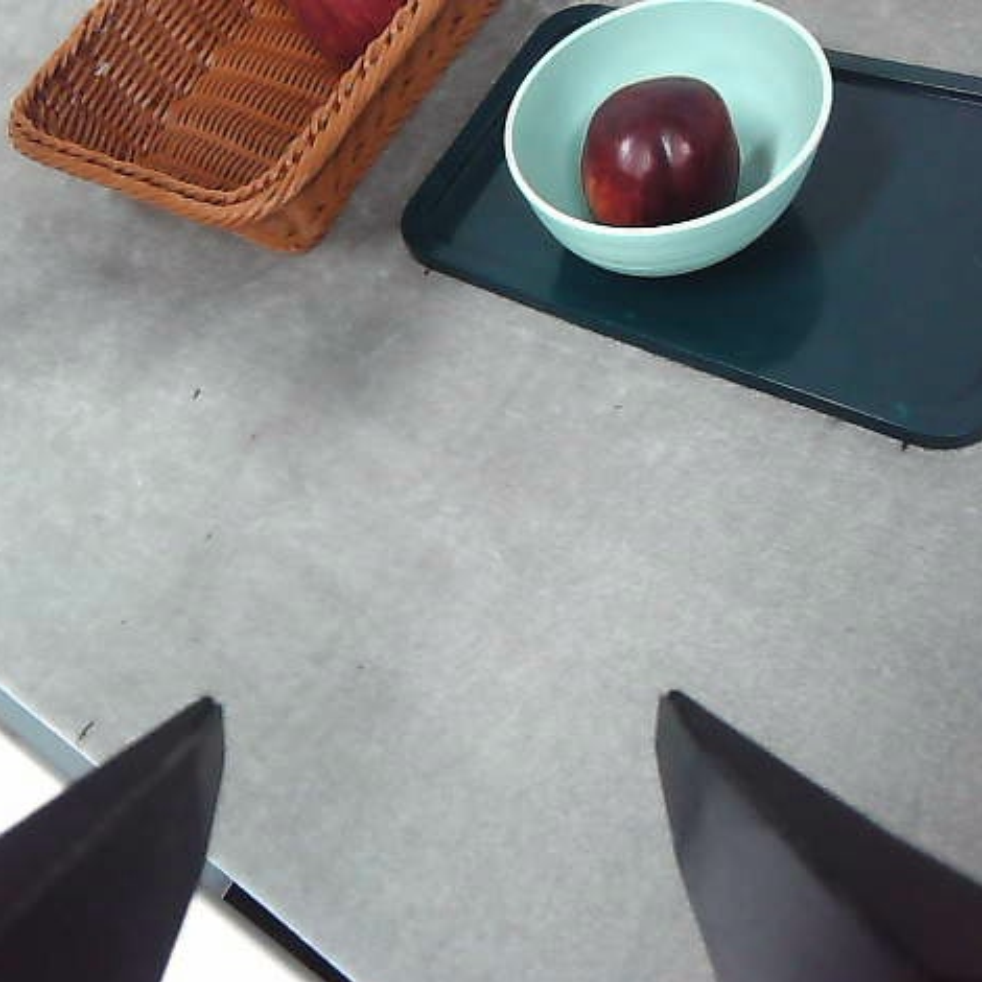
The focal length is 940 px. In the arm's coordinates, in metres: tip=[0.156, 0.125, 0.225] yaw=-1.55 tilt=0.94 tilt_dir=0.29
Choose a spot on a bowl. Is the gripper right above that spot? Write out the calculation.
Bowl: at (759, 209)
Where the gripper would land: (658, 911)
Error right in the image ≈ 0.067 m
Error up in the image ≈ 0.220 m
Image right, in the arm's axes = (cos(yaw), sin(yaw)) = (cos(-1.55), sin(-1.55)) = (0.021, -1.000)
Image up, in the arm's axes = (-sin(yaw), cos(yaw)) = (1.000, 0.021)
Move = error right · image right + error up · image up = 0.067 · (0.021, -1.000) + 0.220 · (1.000, 0.021) = (0.221, -0.062) m
Target = tip + move = (0.156, 0.125) + (0.221, -0.062) = (0.377, 0.063) m
Distance to move = √(0.221² + (-0.062)²) = 0.230 m
Lined up (within 0.02 m)? 0.230 ≥ 0.02, so no
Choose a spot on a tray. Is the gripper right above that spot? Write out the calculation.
Tray: at (922, 272)
Where the gripper would land: (658, 911)
Error right in the image ≈ 0.124 m
Error up in the image ≈ 0.217 m
Image right, in the arm's axes = (cos(yaw), sin(yaw)) = (cos(-1.55), sin(-1.55)) = (0.021, -1.000)
Image up, in the arm's axes = (-sin(yaw), cos(yaw)) = (1.000, 0.021)
Move = error right · image right + error up · image up = 0.124 · (0.021, -1.000) + 0.217 · (1.000, 0.021) = (0.220, -0.119) m
Target = tip + move = (0.156, 0.125) + (0.220, -0.119) = (0.376, 0.006) m
Distance to move = √(0.220² + (-0.119)²) = 0.250 m
Lined up (within 0.02 m)? 0.250 ≥ 0.02, so no
